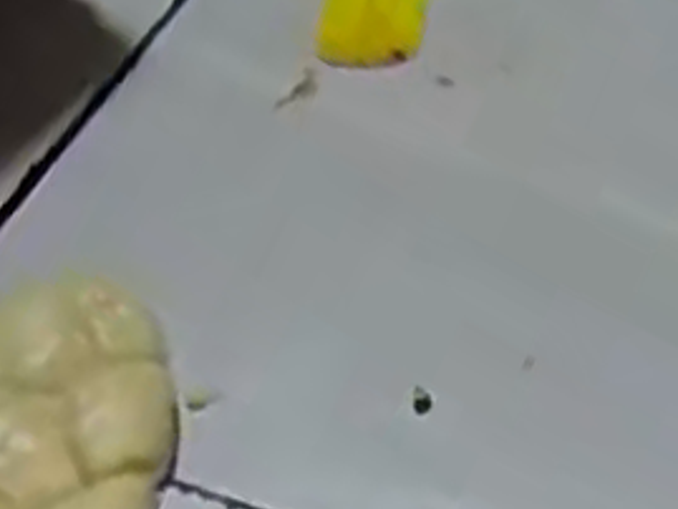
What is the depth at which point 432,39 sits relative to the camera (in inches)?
27.48

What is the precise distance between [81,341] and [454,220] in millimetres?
226

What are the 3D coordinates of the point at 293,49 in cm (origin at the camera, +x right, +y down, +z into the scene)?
(-2.1, -9.8, 70.1)

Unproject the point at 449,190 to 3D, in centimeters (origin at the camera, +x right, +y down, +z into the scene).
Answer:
(5.4, -3.1, 70.0)

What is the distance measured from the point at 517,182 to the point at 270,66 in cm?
13.4

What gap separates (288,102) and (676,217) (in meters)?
0.217

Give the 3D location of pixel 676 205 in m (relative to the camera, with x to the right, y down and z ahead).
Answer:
(0.177, -0.026, 0.749)

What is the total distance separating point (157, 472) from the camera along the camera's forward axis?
0.531m

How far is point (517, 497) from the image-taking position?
73.2cm

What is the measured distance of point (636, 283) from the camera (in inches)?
29.42

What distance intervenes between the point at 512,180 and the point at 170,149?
0.171 meters

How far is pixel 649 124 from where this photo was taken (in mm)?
741

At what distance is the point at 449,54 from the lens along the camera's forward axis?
69.5cm

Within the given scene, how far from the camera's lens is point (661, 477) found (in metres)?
0.751

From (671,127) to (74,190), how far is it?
0.306m

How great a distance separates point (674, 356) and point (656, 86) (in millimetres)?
142

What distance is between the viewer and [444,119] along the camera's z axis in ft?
2.256

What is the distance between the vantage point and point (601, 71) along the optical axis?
0.728 meters
